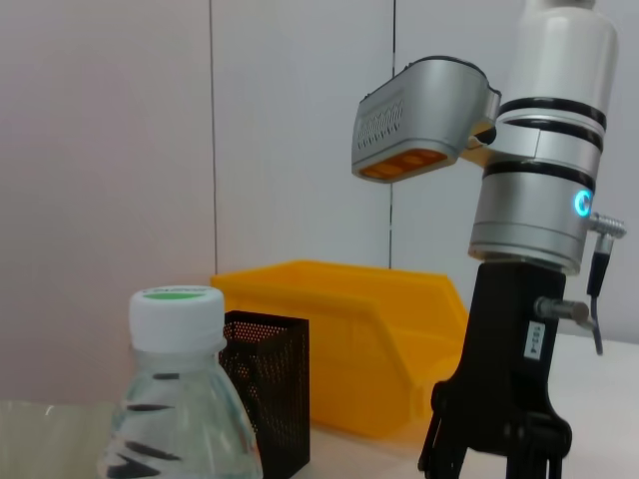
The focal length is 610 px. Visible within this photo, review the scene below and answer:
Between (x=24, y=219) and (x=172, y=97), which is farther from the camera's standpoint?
(x=172, y=97)

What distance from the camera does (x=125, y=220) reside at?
53.9cm

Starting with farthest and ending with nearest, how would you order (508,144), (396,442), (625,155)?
(625,155)
(396,442)
(508,144)

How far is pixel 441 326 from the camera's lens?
1.880 ft

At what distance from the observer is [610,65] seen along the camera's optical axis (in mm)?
305

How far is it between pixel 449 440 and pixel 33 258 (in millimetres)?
339

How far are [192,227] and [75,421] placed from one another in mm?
235

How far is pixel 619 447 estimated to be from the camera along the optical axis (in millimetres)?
483

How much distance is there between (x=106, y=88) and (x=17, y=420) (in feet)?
0.886

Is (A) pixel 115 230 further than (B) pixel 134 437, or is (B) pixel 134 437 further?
(A) pixel 115 230

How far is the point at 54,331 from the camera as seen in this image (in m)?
0.493

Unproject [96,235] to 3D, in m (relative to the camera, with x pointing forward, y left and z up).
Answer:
(0.517, 0.183, 0.006)

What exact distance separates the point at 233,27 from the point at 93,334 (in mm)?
338

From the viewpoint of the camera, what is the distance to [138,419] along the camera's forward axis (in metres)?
0.207

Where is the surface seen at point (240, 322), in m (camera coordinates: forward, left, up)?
(0.479, 0.057, -0.064)

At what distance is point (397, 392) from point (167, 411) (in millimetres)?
286

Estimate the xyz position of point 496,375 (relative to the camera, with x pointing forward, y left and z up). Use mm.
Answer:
(294, -88, -64)

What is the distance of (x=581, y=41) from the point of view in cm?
29.9

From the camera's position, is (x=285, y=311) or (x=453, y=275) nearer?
(x=285, y=311)

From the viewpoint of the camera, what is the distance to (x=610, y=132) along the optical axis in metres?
0.794

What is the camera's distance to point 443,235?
0.918m

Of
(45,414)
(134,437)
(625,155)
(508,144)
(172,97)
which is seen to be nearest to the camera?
(134,437)

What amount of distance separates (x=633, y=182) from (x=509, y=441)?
0.622m
